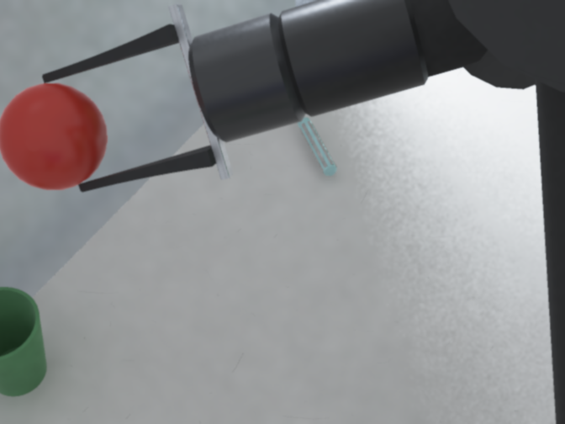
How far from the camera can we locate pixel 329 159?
2.720ft

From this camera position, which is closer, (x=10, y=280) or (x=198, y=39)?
(x=198, y=39)

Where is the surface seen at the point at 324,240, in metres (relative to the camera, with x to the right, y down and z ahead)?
(0.040, 0.026, 0.784)

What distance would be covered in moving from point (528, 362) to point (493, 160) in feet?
0.76

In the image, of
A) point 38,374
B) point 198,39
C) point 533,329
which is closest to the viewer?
point 198,39

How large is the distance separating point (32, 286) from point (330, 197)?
12.09 inches

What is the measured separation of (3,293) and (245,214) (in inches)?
9.61

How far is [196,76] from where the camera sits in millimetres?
494

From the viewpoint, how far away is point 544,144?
0.26 metres

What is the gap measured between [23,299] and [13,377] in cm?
6.1

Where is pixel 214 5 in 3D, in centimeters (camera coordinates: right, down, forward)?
(-7.2, -22.0, 88.5)

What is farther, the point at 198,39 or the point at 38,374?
the point at 38,374

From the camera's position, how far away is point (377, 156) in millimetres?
853

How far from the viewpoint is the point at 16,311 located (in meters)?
0.67

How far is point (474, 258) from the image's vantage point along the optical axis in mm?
773

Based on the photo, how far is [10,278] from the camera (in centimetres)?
77.9

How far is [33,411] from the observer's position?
67.0 cm
